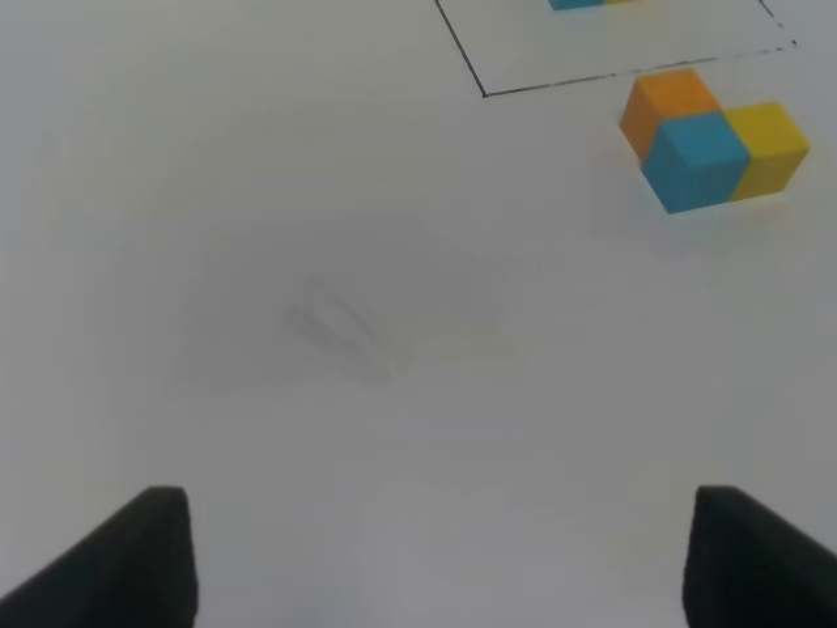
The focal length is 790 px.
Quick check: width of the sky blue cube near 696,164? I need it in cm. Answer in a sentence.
In reality, the sky blue cube near 696,164 is 5.9 centimetres wide.

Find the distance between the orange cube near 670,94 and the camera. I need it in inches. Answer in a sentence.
From the lens, the orange cube near 670,94 is about 18.7 inches away.

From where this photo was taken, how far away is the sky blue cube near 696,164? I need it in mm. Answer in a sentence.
The distance from the camera to the sky blue cube near 696,164 is 446 millimetres.

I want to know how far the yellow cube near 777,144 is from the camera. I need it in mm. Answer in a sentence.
From the viewpoint of this photo, the yellow cube near 777,144 is 453 millimetres away.

